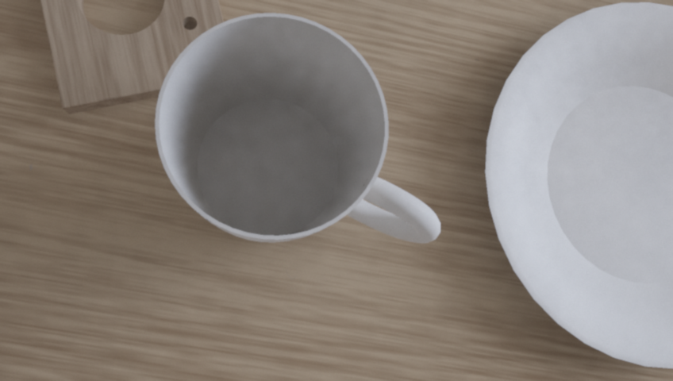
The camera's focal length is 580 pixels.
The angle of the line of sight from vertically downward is 11 degrees.
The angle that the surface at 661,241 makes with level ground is 0 degrees.
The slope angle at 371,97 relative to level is 89 degrees.
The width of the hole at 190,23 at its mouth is 7mm.
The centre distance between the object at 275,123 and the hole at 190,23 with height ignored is 80mm.
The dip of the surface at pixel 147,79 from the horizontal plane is 0 degrees.
